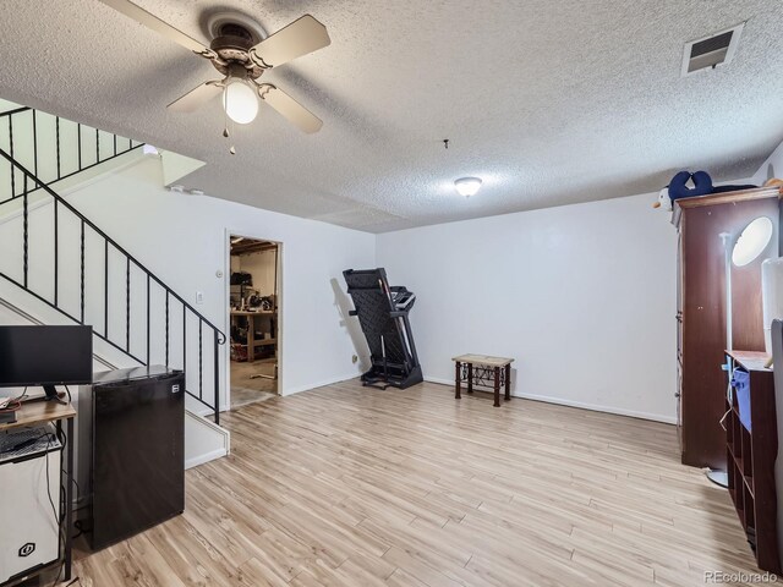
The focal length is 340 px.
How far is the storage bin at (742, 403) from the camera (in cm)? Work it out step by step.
Edge pixels: (743, 370), (746, 430)
True span ≈ 33.1 cm
Span in the image = sqrt((746 - 743)^2 + (430 - 370)^2) = 60 px
Distance from the camera = focal length * true span / span in the image = 340 * 33.1 / 60 = 187.6 cm
